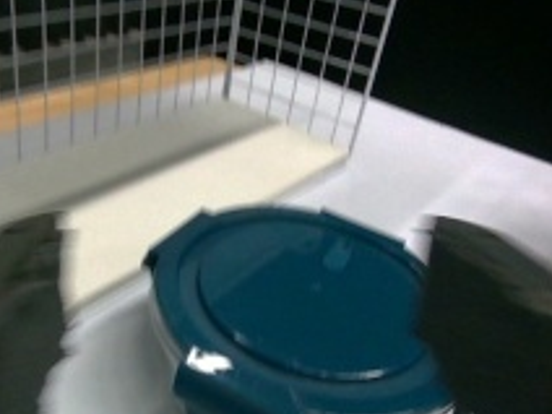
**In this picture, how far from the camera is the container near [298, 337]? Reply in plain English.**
Seen from the camera, the container near [298, 337] lies at a depth of 23.6cm.

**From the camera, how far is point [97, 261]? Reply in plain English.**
The camera is separated from point [97, 261] by 33.5cm.

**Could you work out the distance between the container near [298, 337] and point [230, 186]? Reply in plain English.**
Measured point to point, the container near [298, 337] and point [230, 186] are 22.9cm apart.

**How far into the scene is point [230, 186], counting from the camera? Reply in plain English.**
In this image, the depth of point [230, 186] is roughly 44.9cm.

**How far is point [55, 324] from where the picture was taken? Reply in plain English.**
The camera sees point [55, 324] at a depth of 7.9cm.

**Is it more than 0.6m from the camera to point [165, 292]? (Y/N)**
N

